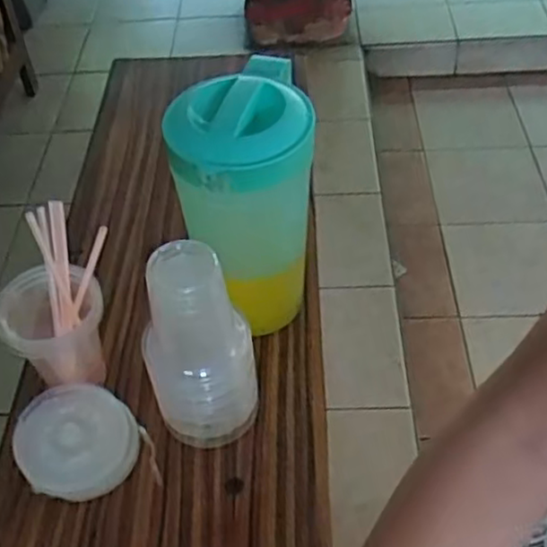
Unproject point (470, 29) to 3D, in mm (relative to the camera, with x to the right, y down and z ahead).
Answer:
(598, -742, 2091)

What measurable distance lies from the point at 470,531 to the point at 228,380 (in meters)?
0.248

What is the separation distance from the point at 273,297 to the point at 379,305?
81.7cm

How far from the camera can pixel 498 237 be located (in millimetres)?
1718

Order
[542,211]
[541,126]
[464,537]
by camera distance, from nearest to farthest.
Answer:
1. [464,537]
2. [542,211]
3. [541,126]

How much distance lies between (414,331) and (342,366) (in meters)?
0.220

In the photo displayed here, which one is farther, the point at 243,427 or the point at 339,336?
the point at 339,336

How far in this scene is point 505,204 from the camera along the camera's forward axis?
70.19 inches

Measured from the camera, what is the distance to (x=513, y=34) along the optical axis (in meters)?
2.093

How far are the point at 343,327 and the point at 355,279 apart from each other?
0.783 feet

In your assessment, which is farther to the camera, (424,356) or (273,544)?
(424,356)

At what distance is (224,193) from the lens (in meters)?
0.532

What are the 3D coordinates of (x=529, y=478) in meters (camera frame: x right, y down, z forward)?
(0.131, 0.104, 0.356)

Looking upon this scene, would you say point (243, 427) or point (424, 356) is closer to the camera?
point (243, 427)

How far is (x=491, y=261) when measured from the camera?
5.447 feet

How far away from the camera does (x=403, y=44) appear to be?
6.898 ft

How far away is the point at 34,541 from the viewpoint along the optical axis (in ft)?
1.856

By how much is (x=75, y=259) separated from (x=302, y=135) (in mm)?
352

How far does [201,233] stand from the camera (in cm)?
56.4

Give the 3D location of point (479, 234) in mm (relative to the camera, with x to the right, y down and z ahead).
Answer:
(513, -98, 1725)

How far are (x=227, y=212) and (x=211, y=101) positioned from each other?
3.46 inches

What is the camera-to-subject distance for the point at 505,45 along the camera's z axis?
208.3 centimetres

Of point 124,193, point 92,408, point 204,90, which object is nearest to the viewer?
point 204,90
